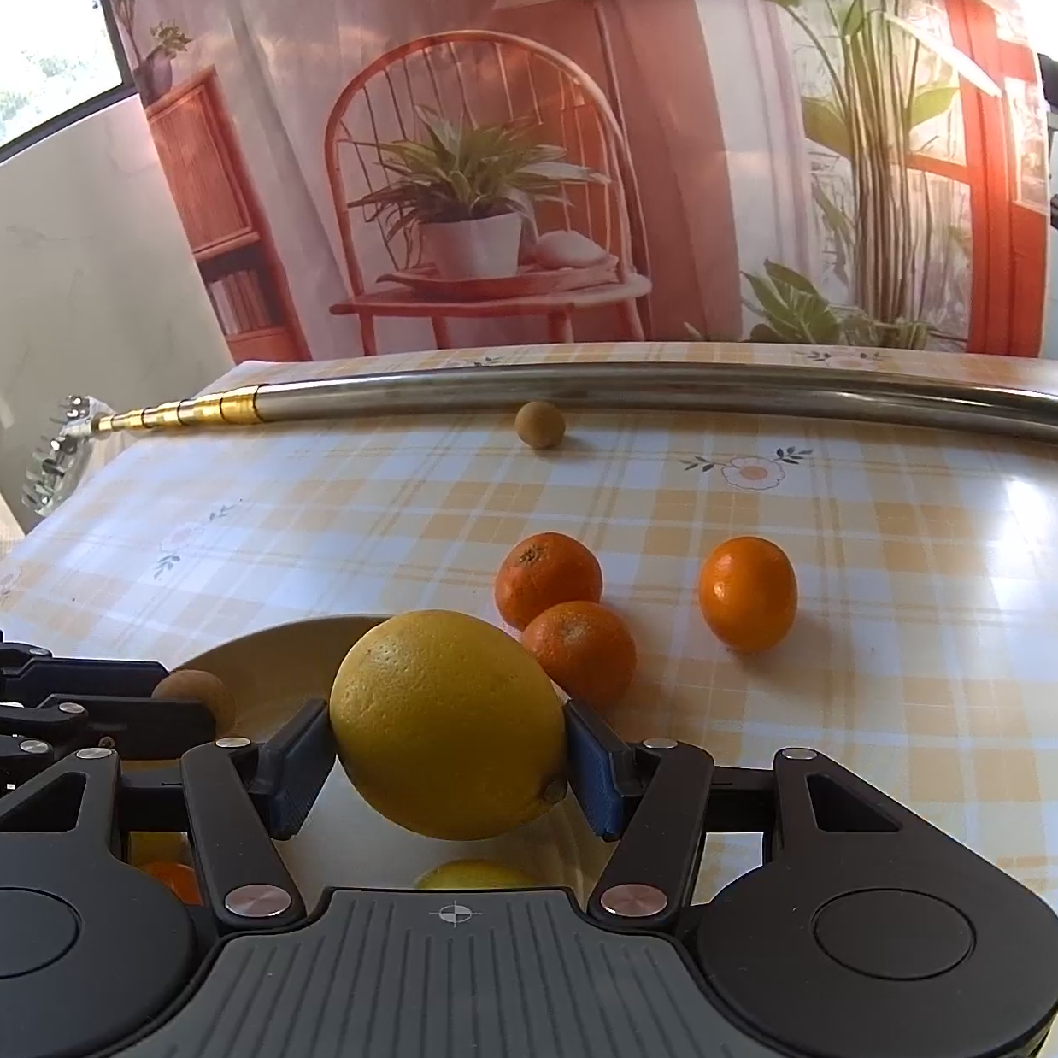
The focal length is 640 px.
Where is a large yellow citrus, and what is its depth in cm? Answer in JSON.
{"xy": [448, 724], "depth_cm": 12.2}
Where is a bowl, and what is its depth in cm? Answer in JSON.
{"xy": [273, 651], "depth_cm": 23.0}
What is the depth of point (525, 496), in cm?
31.5
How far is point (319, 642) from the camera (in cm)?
22.8
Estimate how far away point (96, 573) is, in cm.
36.5
